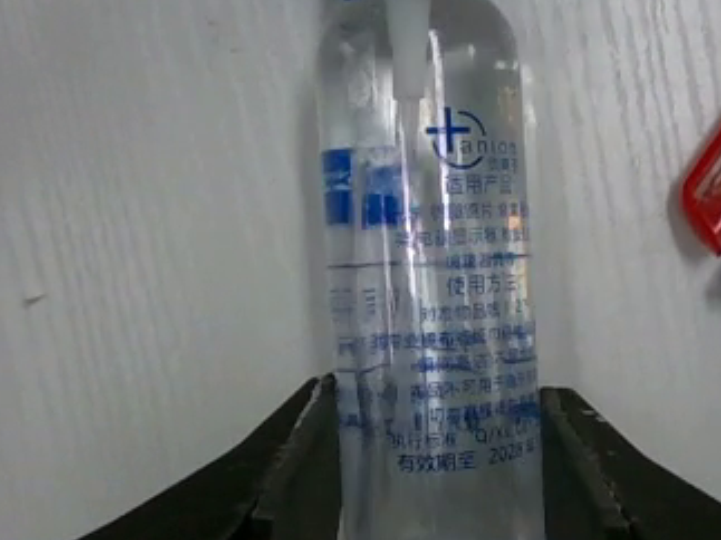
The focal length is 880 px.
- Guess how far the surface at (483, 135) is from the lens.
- Close to 5.1 inches.
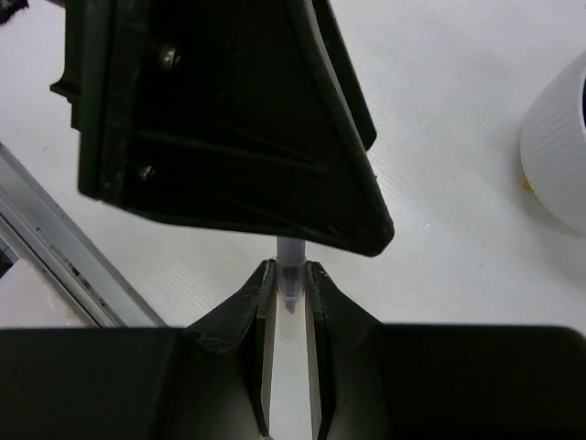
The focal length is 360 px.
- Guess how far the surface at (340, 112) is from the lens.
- Close to 3.5 inches.
